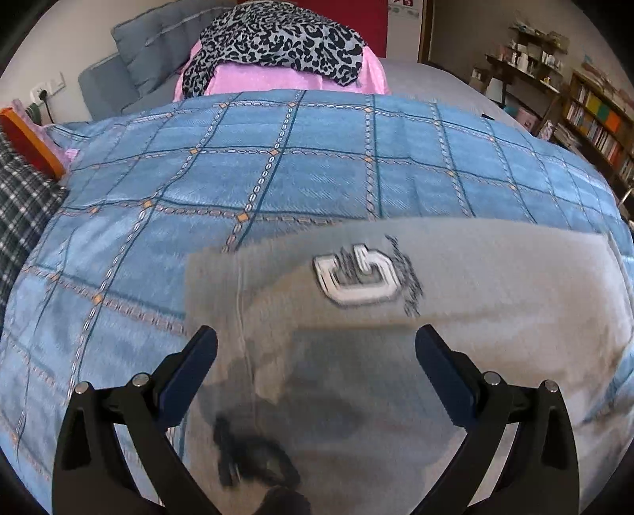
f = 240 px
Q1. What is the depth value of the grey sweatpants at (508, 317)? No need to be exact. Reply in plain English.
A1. The camera is 175mm from the grey sweatpants at (508, 317).

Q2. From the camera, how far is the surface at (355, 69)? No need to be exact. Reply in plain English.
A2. Close to 608mm.

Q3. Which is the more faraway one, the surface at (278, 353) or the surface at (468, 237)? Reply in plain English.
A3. The more distant is the surface at (468, 237).

